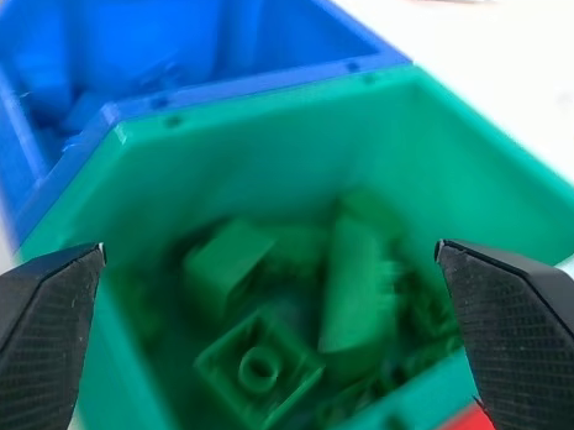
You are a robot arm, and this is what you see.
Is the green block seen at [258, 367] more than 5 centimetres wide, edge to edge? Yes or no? No.
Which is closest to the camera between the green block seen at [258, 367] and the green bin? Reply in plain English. Of the green block seen at [258, 367] and the green bin, the camera is closer to the green block.
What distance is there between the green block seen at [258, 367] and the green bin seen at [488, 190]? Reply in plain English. Measured in 3D, the distance from the green block seen at [258, 367] to the green bin seen at [488, 190] is 11.5 centimetres.
